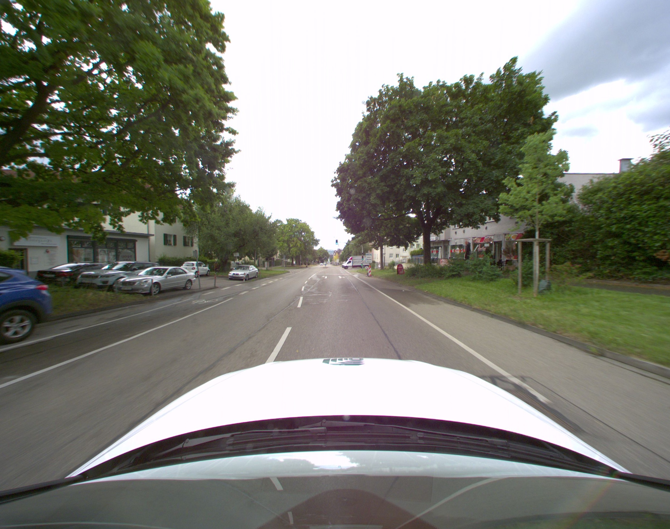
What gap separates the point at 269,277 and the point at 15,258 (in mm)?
19938

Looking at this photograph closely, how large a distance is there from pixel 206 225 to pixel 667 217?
105ft

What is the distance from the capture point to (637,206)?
894 centimetres

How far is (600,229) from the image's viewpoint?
34.6 feet

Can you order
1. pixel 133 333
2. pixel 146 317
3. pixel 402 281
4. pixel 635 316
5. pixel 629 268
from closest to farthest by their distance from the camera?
pixel 635 316, pixel 133 333, pixel 146 317, pixel 629 268, pixel 402 281

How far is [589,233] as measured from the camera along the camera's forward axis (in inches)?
440

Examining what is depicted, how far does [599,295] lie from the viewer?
270 inches

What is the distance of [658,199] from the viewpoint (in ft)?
27.7

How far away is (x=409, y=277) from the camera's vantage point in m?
19.5

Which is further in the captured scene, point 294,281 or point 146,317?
point 294,281

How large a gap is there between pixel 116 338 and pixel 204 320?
2.06 meters

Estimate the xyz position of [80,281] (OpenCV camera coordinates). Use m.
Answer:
(-12.50, 0.87, 12.09)

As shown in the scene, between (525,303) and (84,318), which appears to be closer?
(525,303)

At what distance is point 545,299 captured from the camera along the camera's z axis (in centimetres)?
728

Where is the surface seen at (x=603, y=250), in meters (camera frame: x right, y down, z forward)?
(11.17, -0.50, 10.61)

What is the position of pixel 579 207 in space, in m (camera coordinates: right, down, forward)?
(12.73, -2.89, 13.30)

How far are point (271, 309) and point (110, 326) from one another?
14.1 ft

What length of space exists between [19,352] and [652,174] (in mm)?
17901

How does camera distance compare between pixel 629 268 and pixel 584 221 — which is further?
pixel 584 221

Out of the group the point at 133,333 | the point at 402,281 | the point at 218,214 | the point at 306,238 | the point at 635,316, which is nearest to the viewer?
the point at 635,316

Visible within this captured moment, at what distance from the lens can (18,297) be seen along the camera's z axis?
17.6 feet

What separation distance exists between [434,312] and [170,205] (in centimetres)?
1643

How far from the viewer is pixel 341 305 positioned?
9504mm
